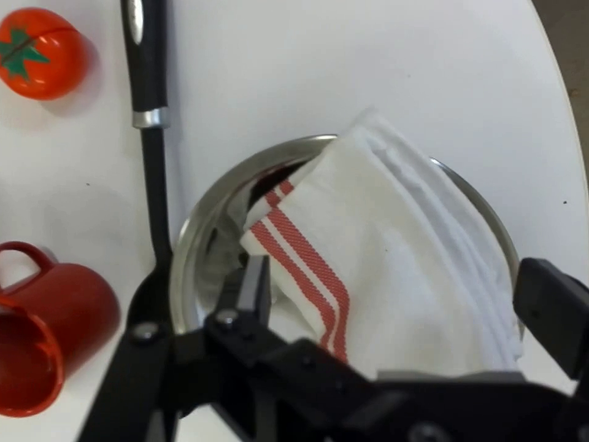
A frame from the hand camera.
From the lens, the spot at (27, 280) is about 34 cm away.
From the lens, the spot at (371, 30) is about 29 cm away.
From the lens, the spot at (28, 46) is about 29 cm away.
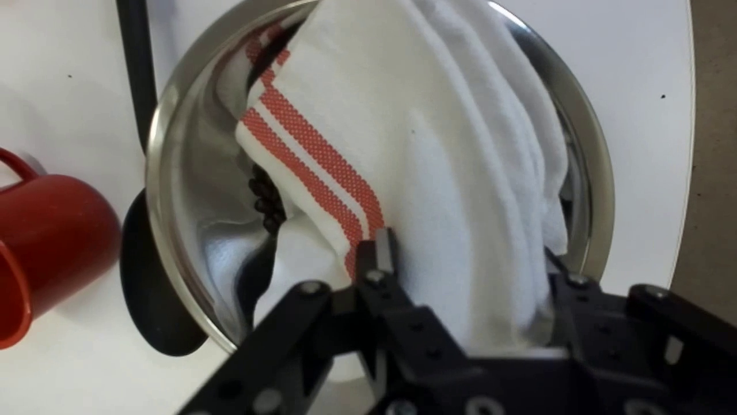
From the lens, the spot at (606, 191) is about 17 cm away.
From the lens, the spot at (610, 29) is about 20 cm away.
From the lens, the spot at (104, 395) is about 35 cm away.
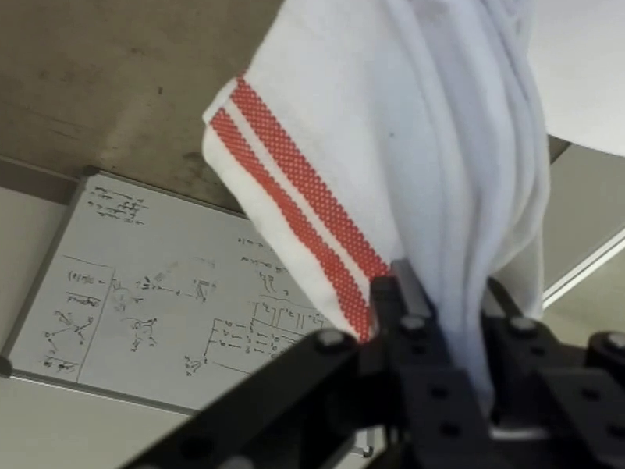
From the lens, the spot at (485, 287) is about 15 cm away.
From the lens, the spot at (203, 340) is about 153 cm away.
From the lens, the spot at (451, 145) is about 14 cm away.
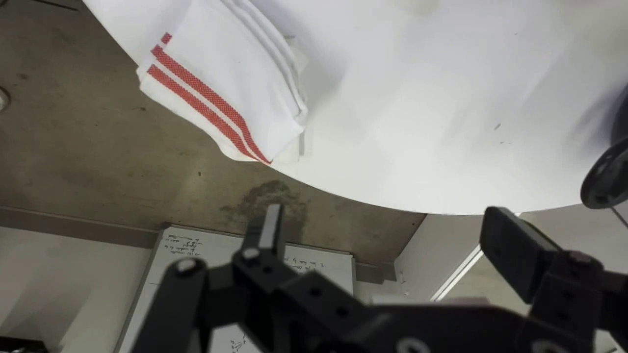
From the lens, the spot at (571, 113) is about 40 cm away.
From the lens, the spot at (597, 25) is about 34 cm away.
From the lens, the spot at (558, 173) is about 45 cm away.
